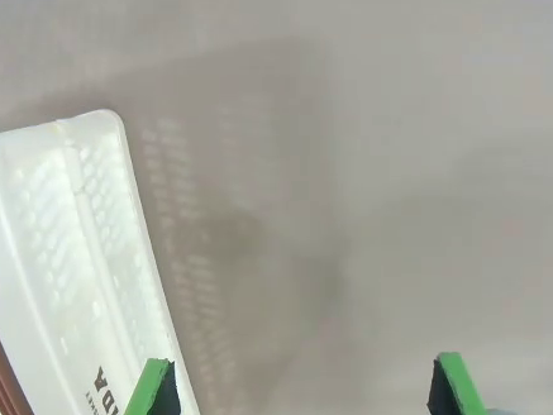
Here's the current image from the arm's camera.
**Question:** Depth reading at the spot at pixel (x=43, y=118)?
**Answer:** 33 cm.

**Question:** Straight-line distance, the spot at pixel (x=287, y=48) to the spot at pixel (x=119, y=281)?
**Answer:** 20 cm.

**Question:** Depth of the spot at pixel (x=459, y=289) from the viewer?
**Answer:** 35 cm.

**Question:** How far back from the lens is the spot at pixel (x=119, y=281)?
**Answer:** 29 cm.

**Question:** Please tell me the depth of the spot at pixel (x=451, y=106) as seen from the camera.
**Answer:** 31 cm.

